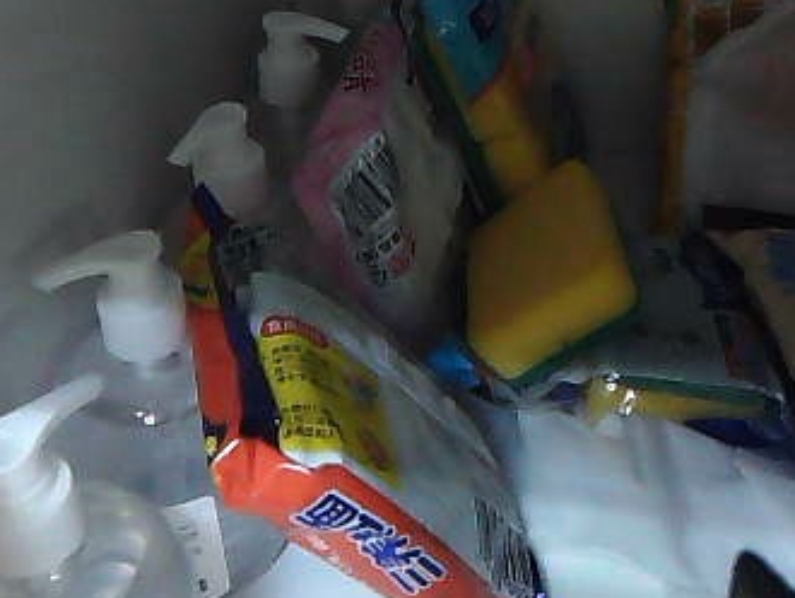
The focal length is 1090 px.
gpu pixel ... Not in view
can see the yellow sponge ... Yes
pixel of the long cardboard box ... Not in this picture
